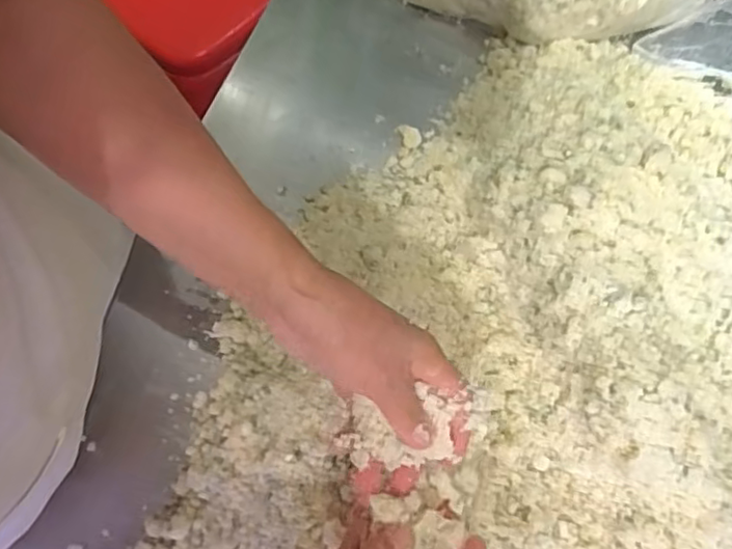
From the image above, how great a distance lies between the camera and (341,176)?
2.016 ft

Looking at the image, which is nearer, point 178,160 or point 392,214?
point 178,160

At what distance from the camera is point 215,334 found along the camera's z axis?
1.871 feet

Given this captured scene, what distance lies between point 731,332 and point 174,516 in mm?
472

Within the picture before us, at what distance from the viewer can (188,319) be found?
0.580 metres

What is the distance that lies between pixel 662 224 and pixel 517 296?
0.130 metres

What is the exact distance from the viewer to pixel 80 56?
0.321 m

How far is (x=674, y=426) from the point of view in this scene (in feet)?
1.503

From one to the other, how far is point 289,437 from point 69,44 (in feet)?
0.984

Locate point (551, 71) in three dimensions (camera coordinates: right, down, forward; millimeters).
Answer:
(179, -198, 612)

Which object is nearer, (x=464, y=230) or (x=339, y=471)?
(x=339, y=471)

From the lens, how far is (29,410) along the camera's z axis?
0.368m

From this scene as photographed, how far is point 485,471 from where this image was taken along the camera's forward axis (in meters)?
0.508

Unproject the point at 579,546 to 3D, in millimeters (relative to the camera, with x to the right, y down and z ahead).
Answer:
(157, 198, 493)

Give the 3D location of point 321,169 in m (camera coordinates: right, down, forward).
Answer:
(-0.044, -0.104, 0.622)

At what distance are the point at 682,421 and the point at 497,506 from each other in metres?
0.146

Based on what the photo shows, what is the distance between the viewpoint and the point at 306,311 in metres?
0.358

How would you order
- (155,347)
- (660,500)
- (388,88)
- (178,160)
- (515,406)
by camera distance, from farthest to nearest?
(155,347) → (388,88) → (515,406) → (660,500) → (178,160)

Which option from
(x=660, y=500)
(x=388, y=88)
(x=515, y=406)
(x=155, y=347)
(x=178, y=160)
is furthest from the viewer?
(x=155, y=347)

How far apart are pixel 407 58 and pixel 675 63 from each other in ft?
0.858

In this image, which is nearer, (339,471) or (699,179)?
(339,471)

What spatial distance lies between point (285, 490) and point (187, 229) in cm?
21.6

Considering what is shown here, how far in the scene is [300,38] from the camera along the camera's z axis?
0.671 m
